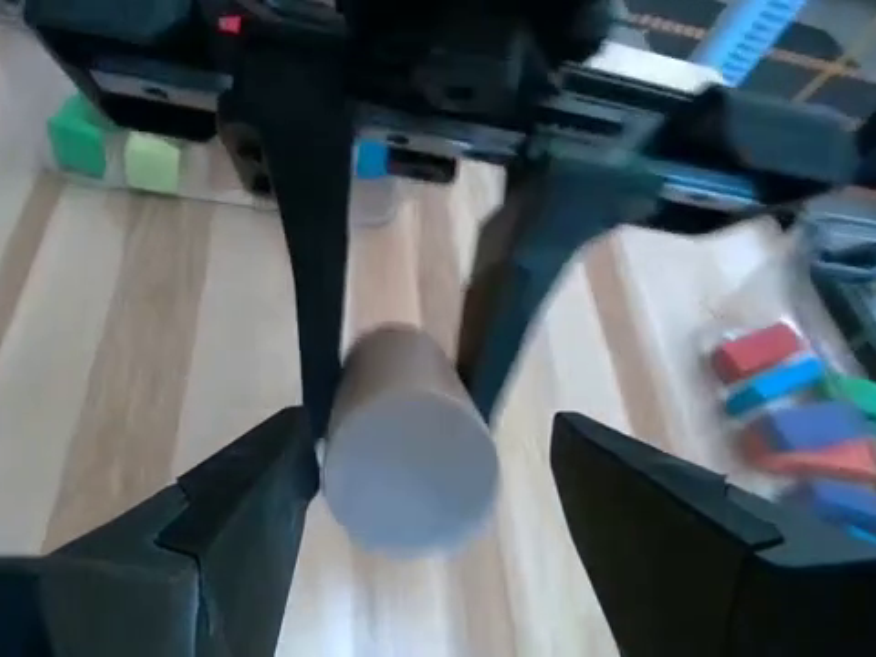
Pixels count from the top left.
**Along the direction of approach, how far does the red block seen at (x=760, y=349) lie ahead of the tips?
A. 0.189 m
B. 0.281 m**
B. 0.281 m

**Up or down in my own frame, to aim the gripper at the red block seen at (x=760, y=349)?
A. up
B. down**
B. down

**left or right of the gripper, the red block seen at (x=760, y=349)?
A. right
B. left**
A. right

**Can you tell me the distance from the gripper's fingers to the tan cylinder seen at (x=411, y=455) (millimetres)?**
8 mm

